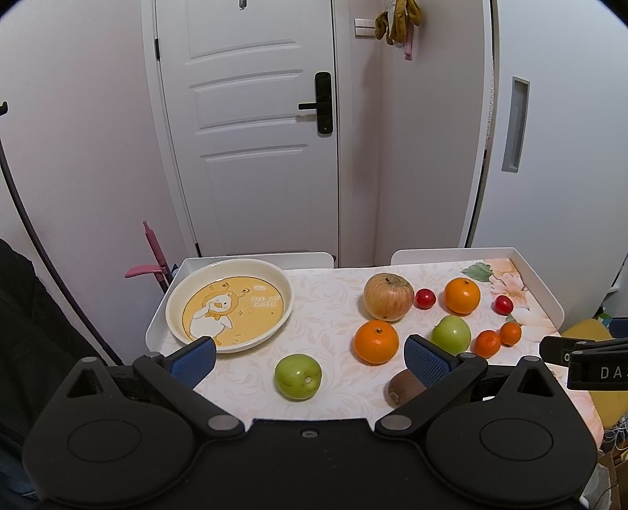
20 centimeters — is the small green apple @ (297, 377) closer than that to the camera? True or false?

False.

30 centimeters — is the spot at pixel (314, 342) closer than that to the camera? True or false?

False.

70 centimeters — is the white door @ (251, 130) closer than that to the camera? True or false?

False.

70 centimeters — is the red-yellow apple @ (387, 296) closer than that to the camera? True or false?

True.

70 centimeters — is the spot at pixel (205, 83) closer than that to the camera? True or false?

False.

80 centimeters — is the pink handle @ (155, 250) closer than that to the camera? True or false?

True.

